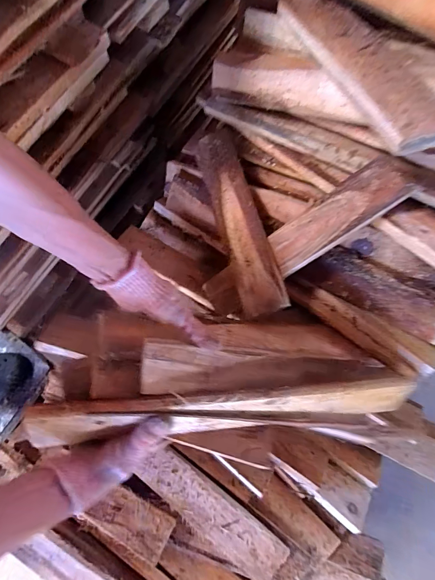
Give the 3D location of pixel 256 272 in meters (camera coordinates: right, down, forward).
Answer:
(0.055, -0.025, 0.481)

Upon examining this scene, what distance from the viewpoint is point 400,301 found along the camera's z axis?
491mm

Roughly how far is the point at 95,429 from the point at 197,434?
131 millimetres

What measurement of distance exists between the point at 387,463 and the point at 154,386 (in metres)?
1.607

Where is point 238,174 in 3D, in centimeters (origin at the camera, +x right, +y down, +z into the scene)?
(3.2, -17.4, 51.6)

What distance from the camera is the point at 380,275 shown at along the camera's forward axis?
1.616 feet

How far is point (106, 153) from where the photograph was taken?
619mm

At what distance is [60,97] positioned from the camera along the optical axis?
468 millimetres

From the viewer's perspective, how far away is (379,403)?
1.569ft

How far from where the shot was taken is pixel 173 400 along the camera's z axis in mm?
393

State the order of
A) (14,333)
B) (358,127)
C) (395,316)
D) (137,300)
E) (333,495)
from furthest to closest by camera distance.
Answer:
(14,333) > (333,495) > (395,316) > (358,127) > (137,300)

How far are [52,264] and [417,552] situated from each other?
1.688m

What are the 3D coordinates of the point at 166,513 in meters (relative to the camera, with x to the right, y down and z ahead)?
(-0.081, 0.357, 0.545)

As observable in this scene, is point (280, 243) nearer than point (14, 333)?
Yes

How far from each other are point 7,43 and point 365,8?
414 millimetres

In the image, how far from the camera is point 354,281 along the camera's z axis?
0.504 meters

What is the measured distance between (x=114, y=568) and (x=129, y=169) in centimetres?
70.3

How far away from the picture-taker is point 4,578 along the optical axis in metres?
1.223

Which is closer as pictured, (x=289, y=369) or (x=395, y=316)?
(x=289, y=369)

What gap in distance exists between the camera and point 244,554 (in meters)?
0.525

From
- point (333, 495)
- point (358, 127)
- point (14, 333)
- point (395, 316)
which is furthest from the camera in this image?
point (14, 333)

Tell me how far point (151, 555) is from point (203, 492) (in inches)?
4.45
